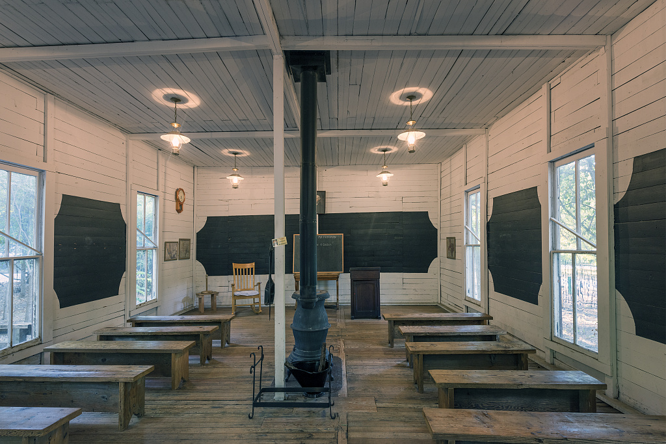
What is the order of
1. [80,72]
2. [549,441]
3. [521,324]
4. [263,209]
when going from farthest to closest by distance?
[263,209]
[521,324]
[80,72]
[549,441]

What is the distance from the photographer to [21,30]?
3.27 m

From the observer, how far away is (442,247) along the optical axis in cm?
848

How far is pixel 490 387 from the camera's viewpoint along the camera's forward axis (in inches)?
107

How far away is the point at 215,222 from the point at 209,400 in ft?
19.5

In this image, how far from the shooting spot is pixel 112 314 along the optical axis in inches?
222

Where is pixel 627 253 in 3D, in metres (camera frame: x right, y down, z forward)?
(2.76, 0.29, 3.21)

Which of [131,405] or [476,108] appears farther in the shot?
[476,108]

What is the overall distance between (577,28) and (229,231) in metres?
7.74

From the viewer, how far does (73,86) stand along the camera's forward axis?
14.2ft

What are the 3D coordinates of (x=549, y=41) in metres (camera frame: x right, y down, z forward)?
(2.16, -1.79, 3.42)

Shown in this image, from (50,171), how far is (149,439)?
374cm

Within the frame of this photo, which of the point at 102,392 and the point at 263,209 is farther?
the point at 263,209

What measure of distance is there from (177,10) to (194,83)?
1.41m

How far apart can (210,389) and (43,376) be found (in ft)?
4.85

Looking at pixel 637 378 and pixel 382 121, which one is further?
pixel 382 121

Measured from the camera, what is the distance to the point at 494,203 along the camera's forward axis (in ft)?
18.9

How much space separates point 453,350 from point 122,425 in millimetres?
3136

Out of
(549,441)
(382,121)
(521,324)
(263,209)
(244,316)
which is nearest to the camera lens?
(549,441)

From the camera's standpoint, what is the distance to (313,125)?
374 centimetres

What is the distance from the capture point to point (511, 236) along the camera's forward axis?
5168 millimetres

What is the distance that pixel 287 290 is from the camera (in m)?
8.78

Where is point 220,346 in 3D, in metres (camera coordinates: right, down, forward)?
(-1.74, 1.92, 5.30)
